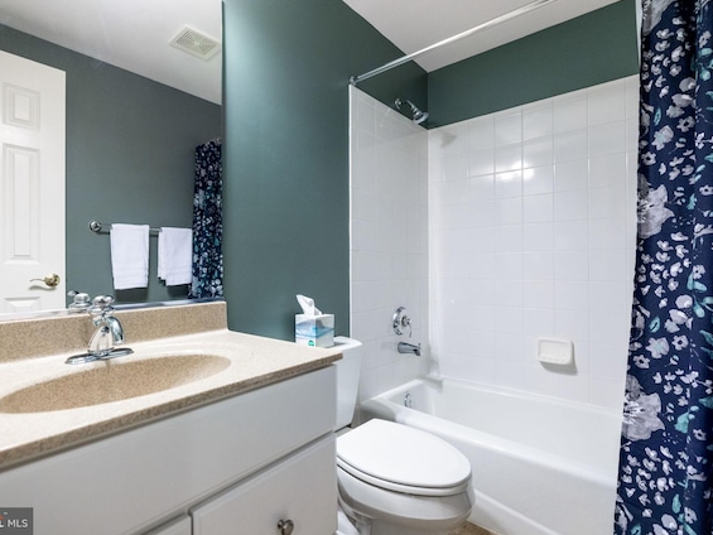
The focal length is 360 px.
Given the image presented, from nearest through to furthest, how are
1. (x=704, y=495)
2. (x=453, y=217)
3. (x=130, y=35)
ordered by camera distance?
(x=704, y=495) < (x=130, y=35) < (x=453, y=217)

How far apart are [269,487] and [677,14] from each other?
1.57 meters

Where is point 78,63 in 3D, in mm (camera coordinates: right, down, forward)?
(-745, -547, 952)

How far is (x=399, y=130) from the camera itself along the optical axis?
212cm

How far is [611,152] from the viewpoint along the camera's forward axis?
1.79 m

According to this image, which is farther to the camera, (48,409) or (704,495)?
(704,495)

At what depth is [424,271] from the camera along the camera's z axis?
234 cm

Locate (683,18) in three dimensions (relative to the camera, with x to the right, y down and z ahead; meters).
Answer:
(0.88, -0.67, 0.99)

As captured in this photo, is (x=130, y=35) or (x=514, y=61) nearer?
(x=130, y=35)

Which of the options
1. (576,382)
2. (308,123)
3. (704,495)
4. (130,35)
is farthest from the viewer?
(576,382)

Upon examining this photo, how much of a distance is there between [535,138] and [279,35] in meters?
1.43

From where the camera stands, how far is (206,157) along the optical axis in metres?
1.21

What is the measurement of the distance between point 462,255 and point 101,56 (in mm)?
1926

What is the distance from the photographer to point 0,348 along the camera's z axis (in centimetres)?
81

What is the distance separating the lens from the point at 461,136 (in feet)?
7.39

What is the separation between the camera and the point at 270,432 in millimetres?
745

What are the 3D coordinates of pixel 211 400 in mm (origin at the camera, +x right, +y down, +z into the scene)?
(-265, 242, 654)

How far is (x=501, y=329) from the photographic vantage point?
2106 mm

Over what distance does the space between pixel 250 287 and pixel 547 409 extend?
5.42 ft

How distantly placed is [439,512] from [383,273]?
1.16 meters

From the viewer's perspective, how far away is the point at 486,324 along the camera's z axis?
2.16 m

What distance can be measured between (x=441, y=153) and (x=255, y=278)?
1.56m

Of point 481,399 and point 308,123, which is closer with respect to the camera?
point 308,123
